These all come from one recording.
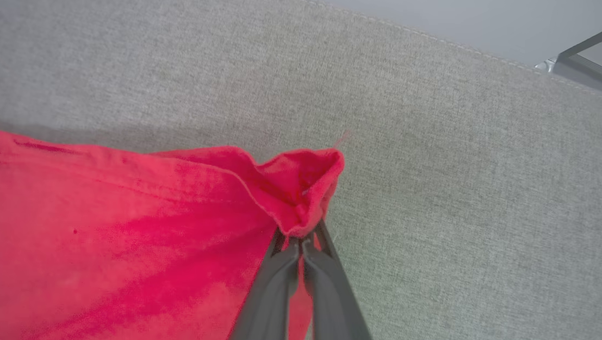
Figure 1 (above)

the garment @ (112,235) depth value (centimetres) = 16.0
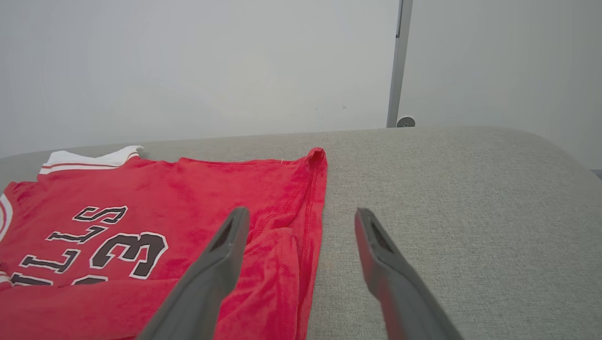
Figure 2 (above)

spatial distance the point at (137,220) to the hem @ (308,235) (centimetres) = 18.2
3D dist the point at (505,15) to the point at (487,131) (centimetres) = 28.3
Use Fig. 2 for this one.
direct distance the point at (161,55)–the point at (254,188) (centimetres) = 44.2
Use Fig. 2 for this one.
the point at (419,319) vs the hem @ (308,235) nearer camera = point at (419,319)
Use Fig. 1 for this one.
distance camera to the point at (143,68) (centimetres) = 17.0
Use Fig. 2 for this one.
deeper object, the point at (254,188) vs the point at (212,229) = point at (254,188)
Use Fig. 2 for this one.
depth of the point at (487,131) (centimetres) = 36.8
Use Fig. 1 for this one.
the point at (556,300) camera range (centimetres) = 16.5
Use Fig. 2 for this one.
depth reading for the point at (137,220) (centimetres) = 27.6
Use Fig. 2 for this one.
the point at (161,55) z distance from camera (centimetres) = 55.7
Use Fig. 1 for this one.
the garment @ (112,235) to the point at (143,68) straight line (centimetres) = 10.7
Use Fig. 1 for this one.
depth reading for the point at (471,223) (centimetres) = 16.6
